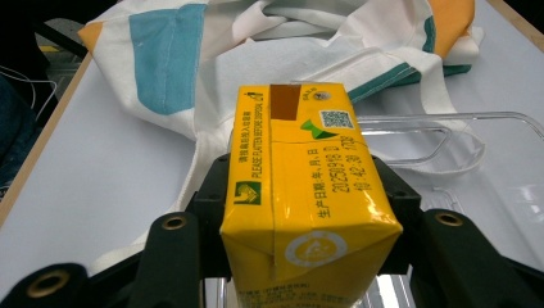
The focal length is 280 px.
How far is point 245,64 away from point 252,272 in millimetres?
172

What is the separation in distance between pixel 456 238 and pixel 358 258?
0.070 feet

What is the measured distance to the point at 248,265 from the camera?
0.066m

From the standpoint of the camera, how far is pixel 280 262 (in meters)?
0.065

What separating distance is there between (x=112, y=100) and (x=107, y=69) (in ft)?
0.180

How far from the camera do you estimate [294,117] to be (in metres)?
0.086

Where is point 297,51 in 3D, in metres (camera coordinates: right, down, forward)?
(0.019, -0.076, 0.208)

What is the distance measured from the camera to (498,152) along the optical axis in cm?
23.3

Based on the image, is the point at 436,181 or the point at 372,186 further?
the point at 436,181

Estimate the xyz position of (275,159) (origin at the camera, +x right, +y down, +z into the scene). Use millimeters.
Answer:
(1, 2, 72)

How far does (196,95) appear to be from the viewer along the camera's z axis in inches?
7.18

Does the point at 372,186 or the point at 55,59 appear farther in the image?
the point at 55,59

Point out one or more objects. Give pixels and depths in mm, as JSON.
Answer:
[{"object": "bag", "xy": [270, 58], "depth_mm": 209}, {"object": "carton", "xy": [302, 193], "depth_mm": 63}]

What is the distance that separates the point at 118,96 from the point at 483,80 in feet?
1.144

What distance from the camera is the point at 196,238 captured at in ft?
0.199

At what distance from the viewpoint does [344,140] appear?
7.8cm

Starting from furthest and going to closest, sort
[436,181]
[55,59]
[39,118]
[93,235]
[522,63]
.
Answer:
[55,59] → [39,118] → [522,63] → [436,181] → [93,235]

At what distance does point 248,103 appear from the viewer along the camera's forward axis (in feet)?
0.301
